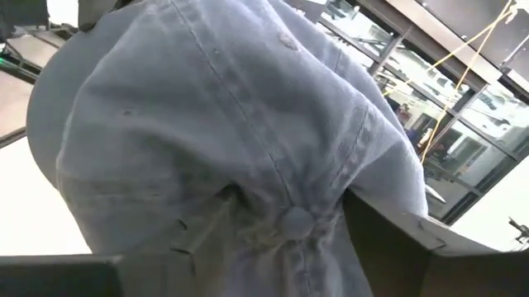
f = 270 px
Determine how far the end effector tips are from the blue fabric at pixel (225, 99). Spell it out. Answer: five centimetres
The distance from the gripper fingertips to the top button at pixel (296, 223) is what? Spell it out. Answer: two centimetres
